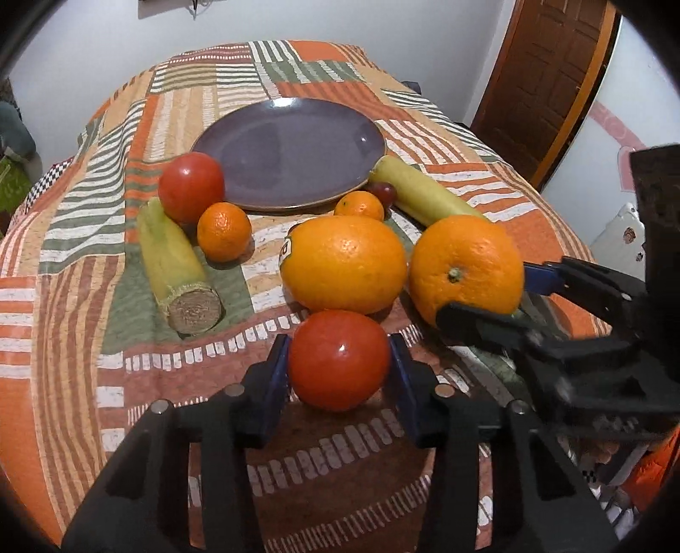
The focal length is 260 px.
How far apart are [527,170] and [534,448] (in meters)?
2.082

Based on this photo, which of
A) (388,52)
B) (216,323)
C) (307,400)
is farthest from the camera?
(388,52)

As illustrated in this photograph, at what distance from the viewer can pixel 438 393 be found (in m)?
0.074

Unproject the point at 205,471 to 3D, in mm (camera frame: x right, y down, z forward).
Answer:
(-33, 47, 43)

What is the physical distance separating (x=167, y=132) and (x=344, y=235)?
301 mm

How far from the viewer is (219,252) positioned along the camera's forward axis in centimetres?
14.6

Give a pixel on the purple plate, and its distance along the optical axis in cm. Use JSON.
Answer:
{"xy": [293, 158], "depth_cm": 22.8}

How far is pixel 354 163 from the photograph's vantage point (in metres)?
0.224

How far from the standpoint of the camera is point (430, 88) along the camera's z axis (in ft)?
4.700

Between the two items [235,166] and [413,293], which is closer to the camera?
[413,293]

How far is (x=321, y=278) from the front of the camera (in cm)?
10.9

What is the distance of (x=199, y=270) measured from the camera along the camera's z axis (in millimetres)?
128

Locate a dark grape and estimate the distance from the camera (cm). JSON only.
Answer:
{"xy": [385, 192], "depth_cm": 17.6}

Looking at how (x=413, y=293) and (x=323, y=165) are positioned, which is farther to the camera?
(x=323, y=165)

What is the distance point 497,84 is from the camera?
134.2cm

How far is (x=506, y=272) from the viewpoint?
0.353 ft

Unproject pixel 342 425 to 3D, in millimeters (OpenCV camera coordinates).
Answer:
(1, 69, 106)

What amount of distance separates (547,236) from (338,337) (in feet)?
0.844

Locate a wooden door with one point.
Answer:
(548, 77)

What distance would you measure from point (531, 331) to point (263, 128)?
0.972 ft

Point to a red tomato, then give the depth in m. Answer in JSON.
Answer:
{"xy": [338, 362], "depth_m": 0.091}
